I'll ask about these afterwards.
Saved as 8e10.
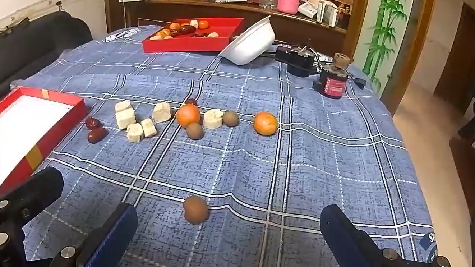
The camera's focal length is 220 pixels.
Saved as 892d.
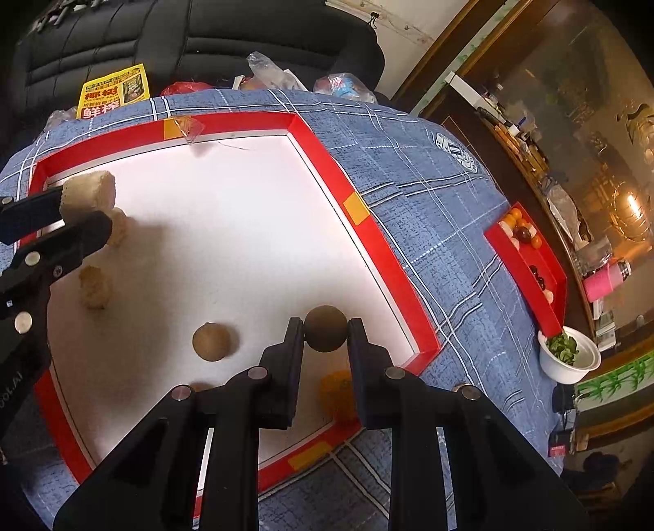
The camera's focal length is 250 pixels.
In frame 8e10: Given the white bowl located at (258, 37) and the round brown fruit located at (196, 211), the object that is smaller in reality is the round brown fruit.
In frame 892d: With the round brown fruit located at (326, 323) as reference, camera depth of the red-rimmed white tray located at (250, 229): farther.
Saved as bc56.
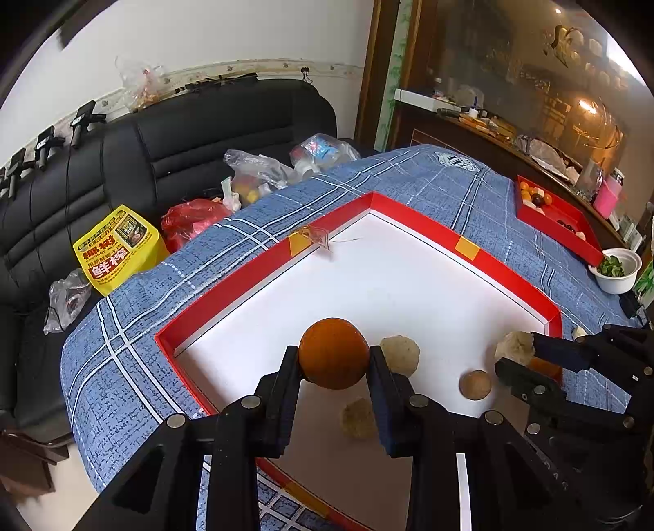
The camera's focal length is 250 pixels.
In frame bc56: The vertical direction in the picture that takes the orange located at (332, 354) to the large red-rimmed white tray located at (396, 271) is up.
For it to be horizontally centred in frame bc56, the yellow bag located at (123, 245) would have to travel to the right.
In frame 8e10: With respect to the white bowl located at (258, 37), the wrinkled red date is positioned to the left in the frame.
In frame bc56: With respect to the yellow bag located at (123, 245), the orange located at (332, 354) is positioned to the right in the frame.
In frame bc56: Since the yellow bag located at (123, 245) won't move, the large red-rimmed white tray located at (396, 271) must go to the left in the image to meet it.
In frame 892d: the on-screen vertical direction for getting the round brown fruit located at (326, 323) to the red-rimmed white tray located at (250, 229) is up
